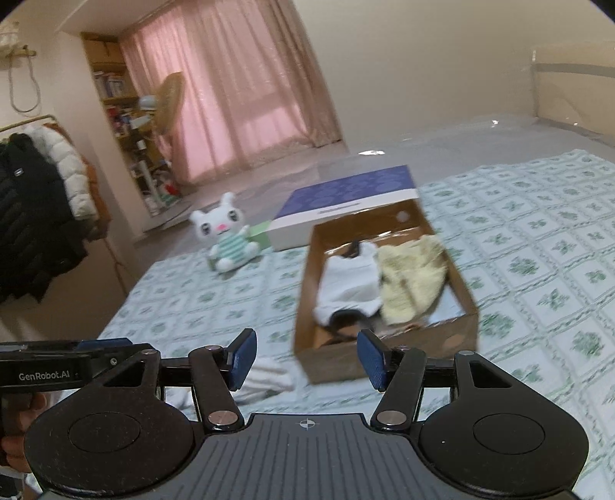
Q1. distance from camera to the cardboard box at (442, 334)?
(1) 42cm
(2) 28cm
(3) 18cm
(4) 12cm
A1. 2

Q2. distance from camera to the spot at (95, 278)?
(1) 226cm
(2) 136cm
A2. 2

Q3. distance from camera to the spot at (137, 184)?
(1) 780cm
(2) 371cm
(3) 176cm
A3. 3

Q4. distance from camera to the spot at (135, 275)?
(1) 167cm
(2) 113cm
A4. 1

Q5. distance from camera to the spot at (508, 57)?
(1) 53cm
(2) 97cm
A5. 2

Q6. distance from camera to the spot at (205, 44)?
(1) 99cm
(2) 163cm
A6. 2

